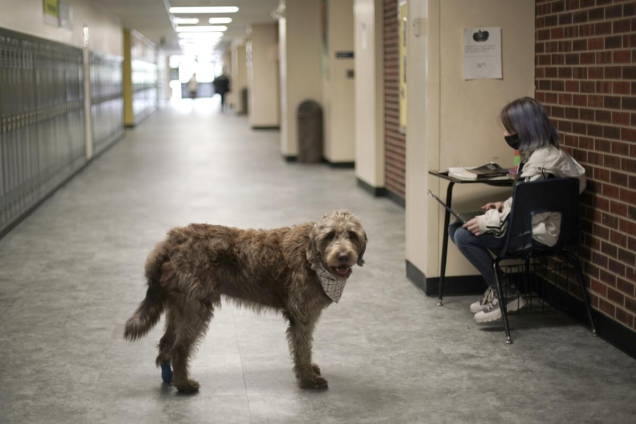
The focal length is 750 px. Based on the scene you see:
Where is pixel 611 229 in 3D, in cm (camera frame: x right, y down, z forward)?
(147, 9, 377)

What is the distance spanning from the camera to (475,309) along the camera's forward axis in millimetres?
4309

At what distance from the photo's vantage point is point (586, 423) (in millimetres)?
2885

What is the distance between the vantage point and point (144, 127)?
21094 millimetres

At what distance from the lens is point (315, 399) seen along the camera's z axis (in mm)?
3176

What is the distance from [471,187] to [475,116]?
1.41ft

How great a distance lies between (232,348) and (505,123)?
1843mm

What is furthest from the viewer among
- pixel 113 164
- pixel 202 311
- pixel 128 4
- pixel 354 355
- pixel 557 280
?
pixel 128 4

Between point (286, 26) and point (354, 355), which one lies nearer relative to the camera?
point (354, 355)

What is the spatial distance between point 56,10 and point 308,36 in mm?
4309

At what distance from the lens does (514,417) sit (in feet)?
9.72

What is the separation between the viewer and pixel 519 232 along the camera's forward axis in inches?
150

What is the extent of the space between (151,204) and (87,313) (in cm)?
391

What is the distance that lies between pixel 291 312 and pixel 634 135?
182 cm

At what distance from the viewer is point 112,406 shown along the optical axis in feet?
10.3

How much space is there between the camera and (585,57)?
13.1 feet

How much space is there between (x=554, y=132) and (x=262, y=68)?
16.7m

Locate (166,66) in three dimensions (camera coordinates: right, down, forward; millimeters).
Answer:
(-9648, -9244, 47844)

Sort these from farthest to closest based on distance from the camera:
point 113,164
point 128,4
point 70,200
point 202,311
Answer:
point 128,4 > point 113,164 > point 70,200 > point 202,311

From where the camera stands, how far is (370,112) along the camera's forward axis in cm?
895

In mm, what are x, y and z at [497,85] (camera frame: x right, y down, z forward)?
(1095, -775, 4598)

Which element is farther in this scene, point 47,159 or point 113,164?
point 113,164
